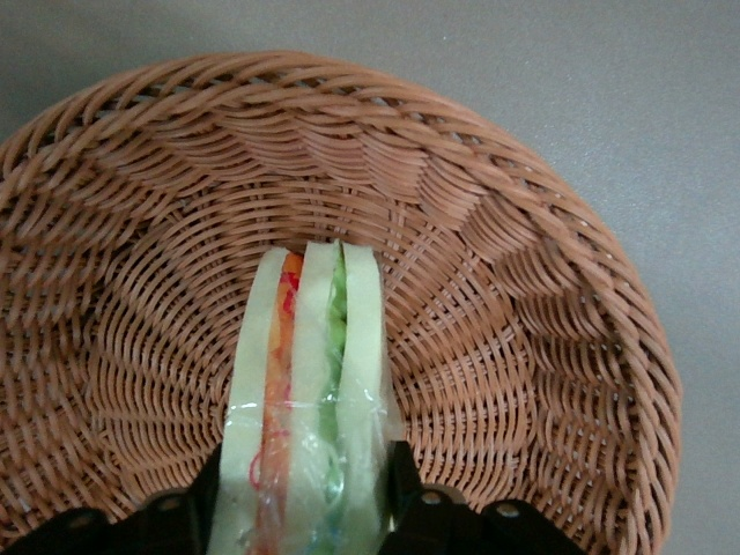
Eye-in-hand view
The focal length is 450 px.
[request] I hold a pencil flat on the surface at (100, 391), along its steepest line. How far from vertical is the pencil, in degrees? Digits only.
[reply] 84
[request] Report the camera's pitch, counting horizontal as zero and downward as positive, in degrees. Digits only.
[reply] 74
